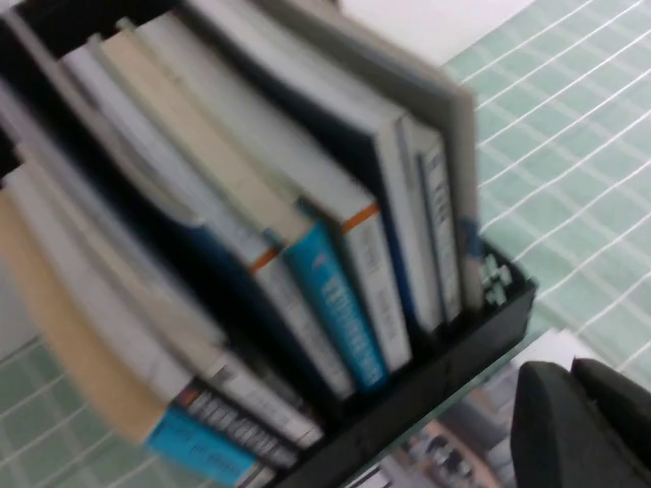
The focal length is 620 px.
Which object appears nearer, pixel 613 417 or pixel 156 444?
pixel 613 417

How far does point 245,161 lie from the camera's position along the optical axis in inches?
10.60

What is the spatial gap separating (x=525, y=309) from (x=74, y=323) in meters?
0.33

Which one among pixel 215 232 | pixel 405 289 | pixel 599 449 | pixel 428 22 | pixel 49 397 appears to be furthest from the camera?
pixel 428 22

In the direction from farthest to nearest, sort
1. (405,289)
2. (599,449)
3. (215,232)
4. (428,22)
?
(428,22) → (405,289) → (215,232) → (599,449)

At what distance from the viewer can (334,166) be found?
266 millimetres

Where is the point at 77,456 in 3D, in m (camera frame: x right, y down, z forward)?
(-0.204, 0.170, 0.512)

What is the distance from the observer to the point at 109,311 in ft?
0.91

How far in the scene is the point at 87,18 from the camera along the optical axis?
0.39 metres

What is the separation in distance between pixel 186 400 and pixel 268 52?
0.15 metres

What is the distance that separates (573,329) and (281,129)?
0.36 meters

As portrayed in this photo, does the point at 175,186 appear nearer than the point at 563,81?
Yes

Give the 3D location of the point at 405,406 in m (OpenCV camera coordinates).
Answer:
(0.056, 0.112, 0.445)

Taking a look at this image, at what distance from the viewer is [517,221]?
0.59 meters

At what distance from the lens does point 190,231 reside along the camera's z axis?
0.27 metres

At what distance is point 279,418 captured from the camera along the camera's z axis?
0.33 m

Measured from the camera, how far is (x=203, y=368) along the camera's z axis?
0.26 meters

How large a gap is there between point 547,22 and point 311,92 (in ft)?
1.91

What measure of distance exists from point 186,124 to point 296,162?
0.06 metres

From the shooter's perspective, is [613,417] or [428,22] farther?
[428,22]

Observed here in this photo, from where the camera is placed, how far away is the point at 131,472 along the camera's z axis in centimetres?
49.8

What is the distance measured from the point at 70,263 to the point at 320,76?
141 millimetres

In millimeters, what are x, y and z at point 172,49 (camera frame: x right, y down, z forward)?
(-79, -102, 318)
